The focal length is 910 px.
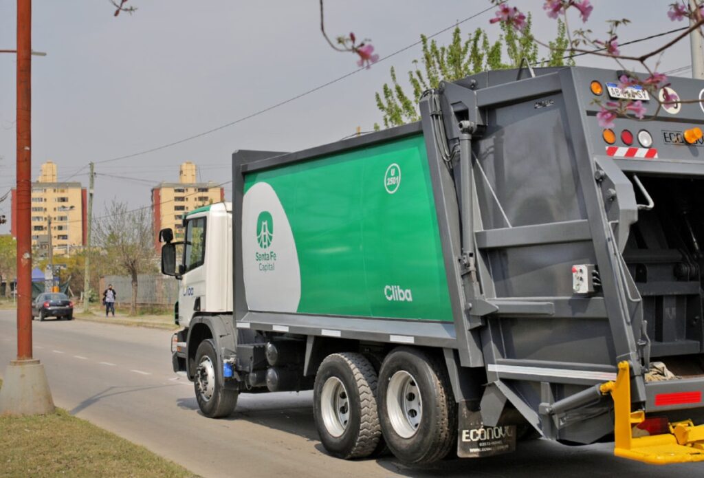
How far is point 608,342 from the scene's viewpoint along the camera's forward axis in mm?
6371

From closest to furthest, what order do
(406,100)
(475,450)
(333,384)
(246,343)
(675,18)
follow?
(675,18)
(475,450)
(333,384)
(246,343)
(406,100)

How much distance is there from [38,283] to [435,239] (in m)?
77.6

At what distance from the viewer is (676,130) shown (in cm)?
704

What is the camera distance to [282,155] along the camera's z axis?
10.5 m

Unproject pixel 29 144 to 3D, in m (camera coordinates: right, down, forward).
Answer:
(-3.97, -1.16, 11.19)

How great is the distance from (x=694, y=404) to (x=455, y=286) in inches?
79.1

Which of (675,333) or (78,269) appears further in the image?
(78,269)

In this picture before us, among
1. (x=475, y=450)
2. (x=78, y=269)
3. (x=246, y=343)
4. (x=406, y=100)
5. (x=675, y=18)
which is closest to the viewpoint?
(x=675, y=18)

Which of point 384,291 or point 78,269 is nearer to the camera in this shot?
point 384,291

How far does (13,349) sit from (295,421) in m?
15.6

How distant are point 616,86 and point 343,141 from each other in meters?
3.07

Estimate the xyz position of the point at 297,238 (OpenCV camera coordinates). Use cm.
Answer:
(-60, -1, 990)

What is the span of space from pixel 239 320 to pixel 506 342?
4.73 m

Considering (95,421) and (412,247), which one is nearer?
(412,247)

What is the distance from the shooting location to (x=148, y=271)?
53188 mm

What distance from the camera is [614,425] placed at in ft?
21.0

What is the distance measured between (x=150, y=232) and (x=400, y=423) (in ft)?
159

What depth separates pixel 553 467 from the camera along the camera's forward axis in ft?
27.9

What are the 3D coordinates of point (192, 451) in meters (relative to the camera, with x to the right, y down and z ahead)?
(-1.67, 2.23, 9.52)

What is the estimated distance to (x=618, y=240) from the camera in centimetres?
625

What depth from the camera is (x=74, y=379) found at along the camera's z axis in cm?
1688

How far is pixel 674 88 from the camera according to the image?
23.8ft
